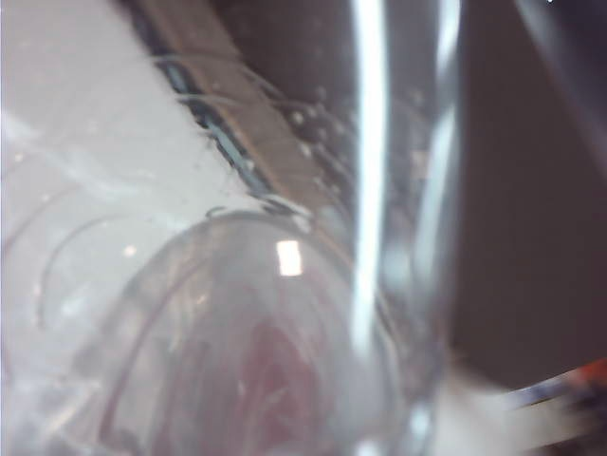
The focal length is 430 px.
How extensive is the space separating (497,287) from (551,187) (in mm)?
160

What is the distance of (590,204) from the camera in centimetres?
54.4

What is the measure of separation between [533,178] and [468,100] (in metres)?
0.131

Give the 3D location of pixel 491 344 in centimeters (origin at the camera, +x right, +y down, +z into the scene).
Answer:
(28.2, 18.2, 67.0)

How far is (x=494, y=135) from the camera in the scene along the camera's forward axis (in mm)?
536

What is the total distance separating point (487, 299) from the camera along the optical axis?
0.637 m

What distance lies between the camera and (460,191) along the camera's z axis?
1.886ft

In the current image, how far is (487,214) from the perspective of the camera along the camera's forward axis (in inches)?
22.82

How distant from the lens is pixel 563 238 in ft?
1.882

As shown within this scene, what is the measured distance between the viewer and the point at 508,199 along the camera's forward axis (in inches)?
22.24

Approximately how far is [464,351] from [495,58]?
438 millimetres

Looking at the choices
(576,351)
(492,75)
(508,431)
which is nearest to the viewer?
(492,75)

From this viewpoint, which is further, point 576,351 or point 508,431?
point 508,431

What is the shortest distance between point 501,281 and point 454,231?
103mm

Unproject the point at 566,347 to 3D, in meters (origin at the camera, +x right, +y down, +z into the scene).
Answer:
(0.380, 0.177, 0.638)

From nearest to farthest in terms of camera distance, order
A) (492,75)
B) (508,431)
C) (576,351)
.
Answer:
(492,75)
(576,351)
(508,431)

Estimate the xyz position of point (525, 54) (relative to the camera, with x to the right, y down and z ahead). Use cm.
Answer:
(24.7, -19.5, 49.3)

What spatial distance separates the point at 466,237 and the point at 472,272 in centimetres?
5.8

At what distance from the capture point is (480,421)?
72.8 cm

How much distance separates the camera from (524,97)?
0.512 metres

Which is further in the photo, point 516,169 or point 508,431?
point 508,431

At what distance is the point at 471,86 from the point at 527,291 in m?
0.299
